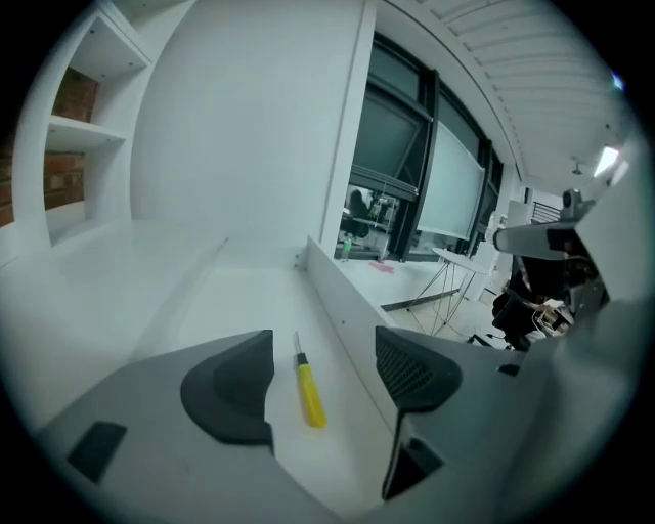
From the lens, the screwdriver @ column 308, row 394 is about 15 cm away.
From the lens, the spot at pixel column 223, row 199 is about 59 cm away.
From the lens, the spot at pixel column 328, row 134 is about 63 cm away.
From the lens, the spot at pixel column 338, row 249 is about 128 cm away.
